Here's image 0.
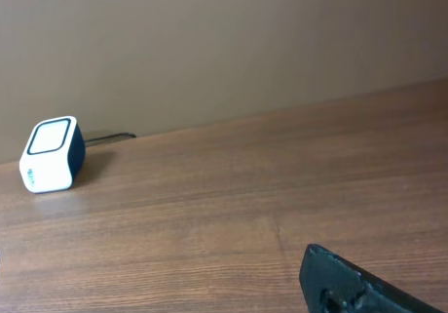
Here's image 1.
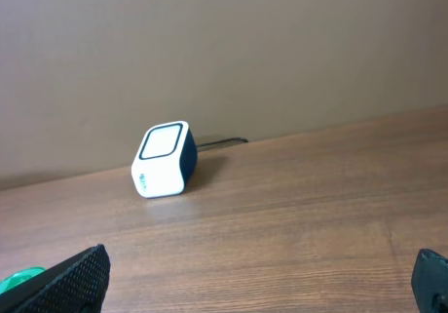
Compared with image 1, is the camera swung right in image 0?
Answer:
yes
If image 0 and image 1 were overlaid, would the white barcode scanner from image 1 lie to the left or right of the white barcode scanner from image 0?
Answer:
right
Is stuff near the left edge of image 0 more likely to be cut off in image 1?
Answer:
no
